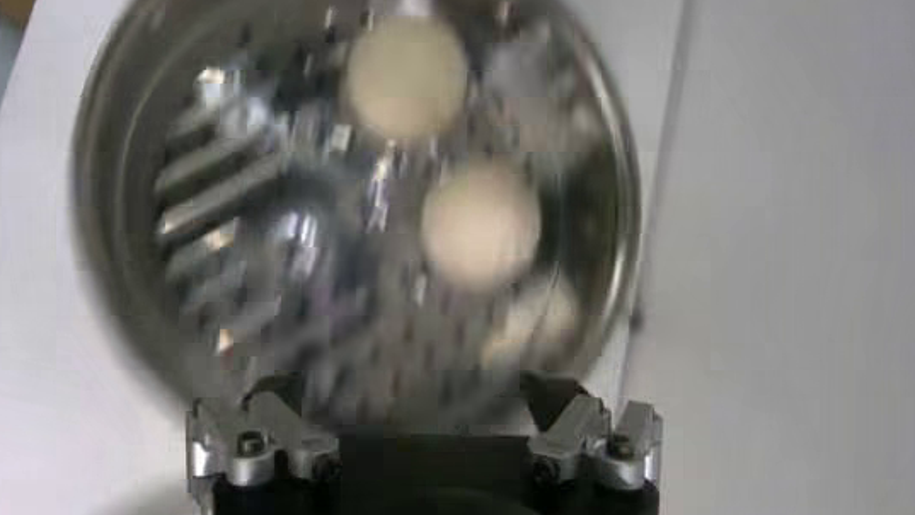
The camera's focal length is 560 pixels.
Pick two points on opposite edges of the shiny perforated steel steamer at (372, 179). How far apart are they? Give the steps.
True span ≈ 28.8 cm
Opposite edges: (74, 179), (636, 179)
Span in the image = 636 − 74 = 562 px
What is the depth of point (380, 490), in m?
0.142
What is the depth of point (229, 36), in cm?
33.6
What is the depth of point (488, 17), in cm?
35.7
